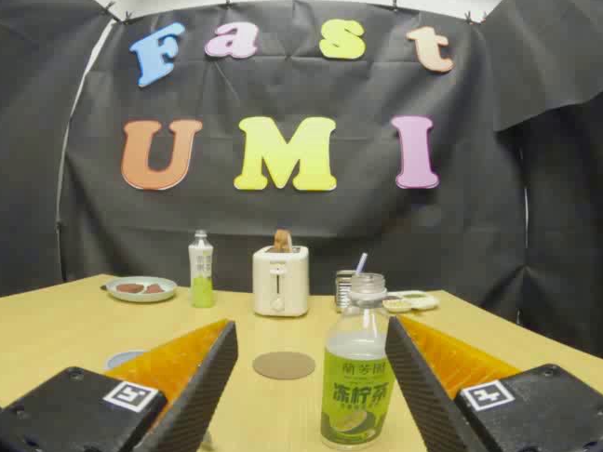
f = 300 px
estimated depth of pixel (x=102, y=279) (millimeters) = 773
pixel (x=311, y=81) range from camera (millimeters) = 989
Distance (pixel (x=268, y=278), pixel (x=174, y=198)) (millimeters) = 542
pixel (x=364, y=13) depth value (millimeters) = 995
